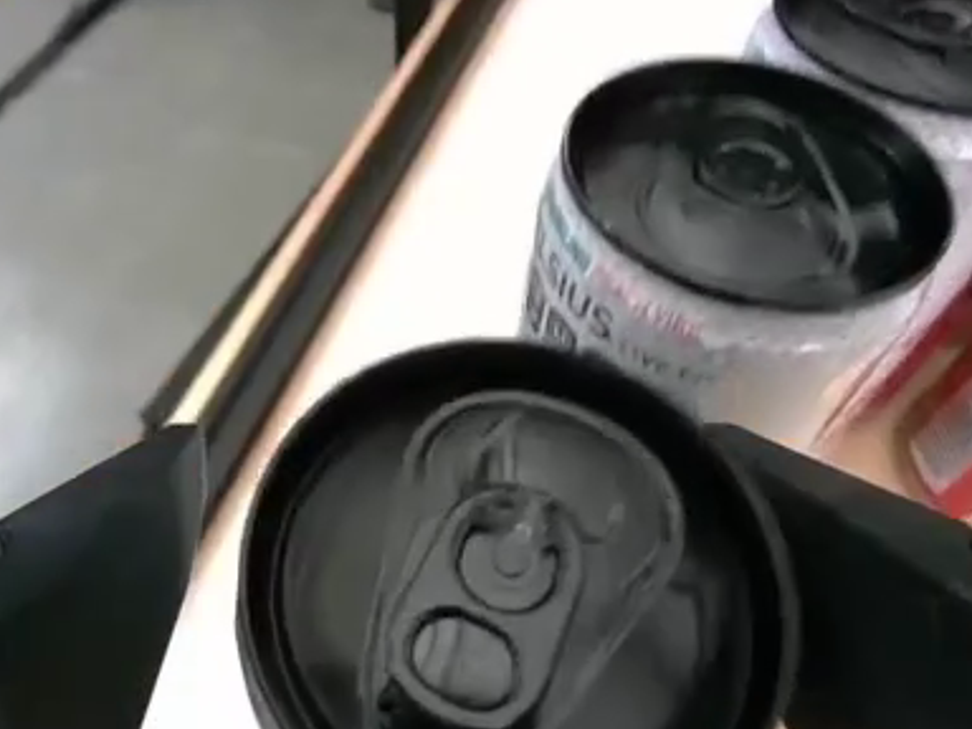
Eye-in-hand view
The black-topped can at x=512, y=560, left or right of the fingertips, and how much?

right by 0.2 inches

